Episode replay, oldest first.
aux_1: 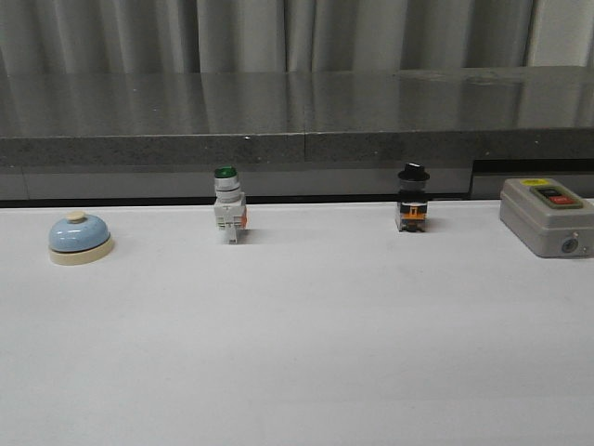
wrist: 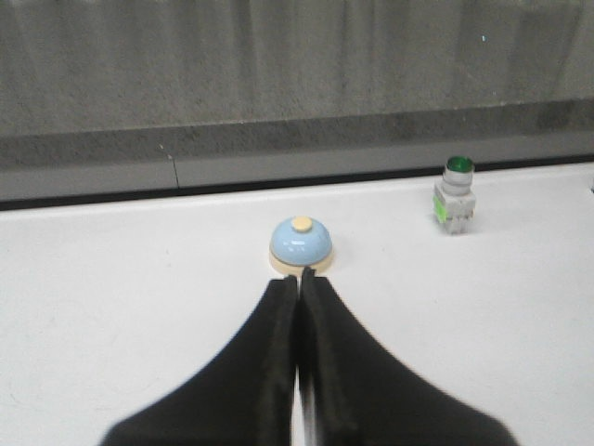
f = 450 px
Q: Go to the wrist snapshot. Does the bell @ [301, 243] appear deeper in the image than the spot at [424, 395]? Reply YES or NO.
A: YES.
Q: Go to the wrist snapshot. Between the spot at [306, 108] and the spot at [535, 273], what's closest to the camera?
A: spot at [535, 273]
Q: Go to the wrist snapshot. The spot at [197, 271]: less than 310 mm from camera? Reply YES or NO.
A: NO.
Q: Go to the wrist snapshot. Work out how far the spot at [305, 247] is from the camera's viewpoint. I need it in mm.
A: 424
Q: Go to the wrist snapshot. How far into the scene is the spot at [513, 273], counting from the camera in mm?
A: 430
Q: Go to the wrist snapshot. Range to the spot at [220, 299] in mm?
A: 410
